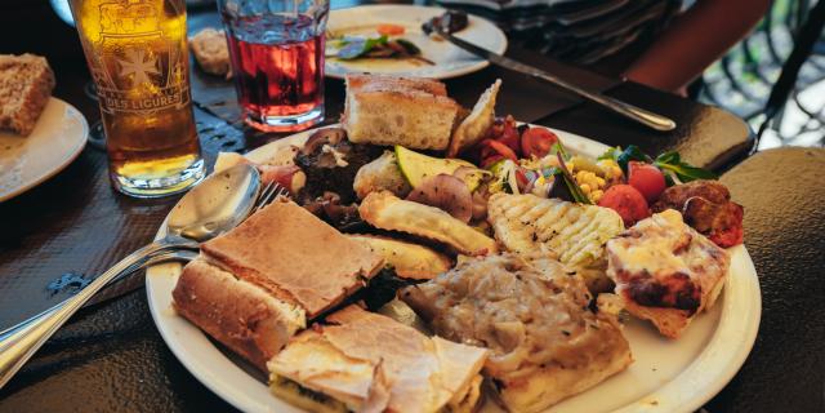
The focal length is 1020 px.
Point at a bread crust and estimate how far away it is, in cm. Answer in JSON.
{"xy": [295, 257], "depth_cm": 50.7}
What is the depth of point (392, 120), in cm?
61.5
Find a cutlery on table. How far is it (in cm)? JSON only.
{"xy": [553, 79], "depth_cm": 77.4}
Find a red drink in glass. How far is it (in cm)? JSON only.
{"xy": [277, 70], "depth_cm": 70.9}
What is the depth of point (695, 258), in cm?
52.3
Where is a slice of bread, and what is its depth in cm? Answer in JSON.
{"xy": [398, 111], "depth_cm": 61.3}
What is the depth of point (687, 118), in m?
0.75
